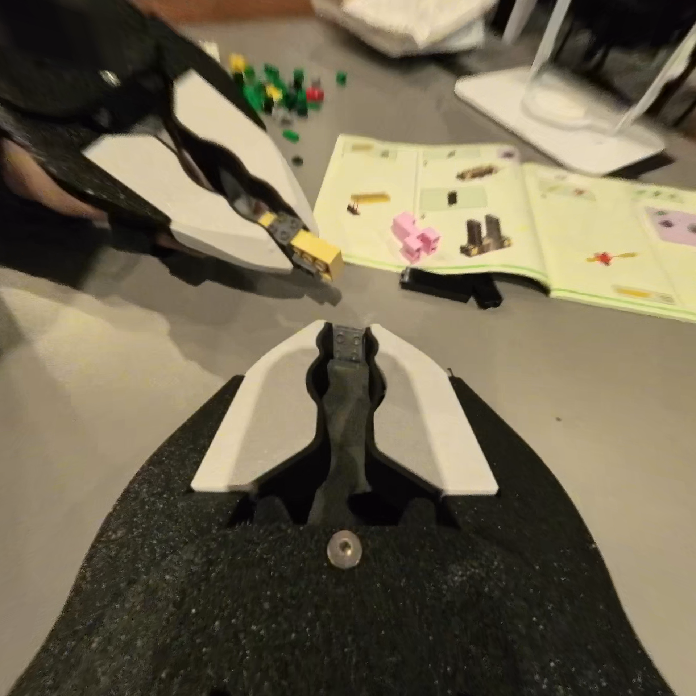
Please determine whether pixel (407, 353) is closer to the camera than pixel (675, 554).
yes

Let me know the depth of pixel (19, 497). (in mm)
approximately 133 millimeters

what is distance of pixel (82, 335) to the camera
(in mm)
approximately 175 millimeters

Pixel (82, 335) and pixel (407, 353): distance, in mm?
approximately 194 millimeters

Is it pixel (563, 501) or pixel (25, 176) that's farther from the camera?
pixel (25, 176)

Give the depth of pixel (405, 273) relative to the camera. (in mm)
approximately 209 millimeters

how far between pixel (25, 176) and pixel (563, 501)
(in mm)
approximately 258 millimeters

